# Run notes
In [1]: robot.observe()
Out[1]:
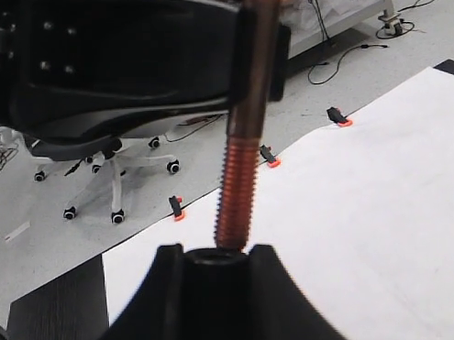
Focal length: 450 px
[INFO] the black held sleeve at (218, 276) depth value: 0.10 meters
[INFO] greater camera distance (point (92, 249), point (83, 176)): point (83, 176)
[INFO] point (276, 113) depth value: 2.41 meters
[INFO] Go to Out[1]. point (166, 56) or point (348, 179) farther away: point (348, 179)
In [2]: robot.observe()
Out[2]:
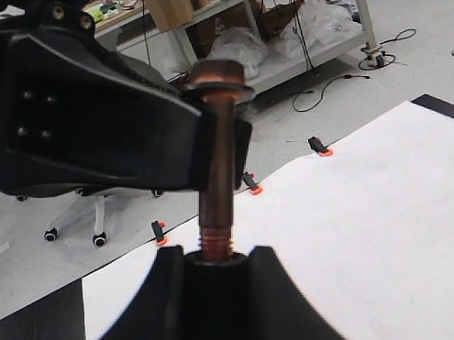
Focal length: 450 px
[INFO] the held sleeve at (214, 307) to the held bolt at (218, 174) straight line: 0.03 meters
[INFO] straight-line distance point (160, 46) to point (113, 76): 2.72 meters
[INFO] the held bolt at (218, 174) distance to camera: 0.11 meters
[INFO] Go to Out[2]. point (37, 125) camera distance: 0.13 meters
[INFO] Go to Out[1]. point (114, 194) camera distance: 2.40 meters
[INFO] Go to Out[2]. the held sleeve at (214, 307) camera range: 0.10 meters
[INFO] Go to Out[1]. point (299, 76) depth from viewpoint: 2.62 meters
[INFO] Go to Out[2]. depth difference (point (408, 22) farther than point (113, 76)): 2.81 meters
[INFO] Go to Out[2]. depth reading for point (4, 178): 0.14 meters
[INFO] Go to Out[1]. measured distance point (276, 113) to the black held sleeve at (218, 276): 2.34 meters
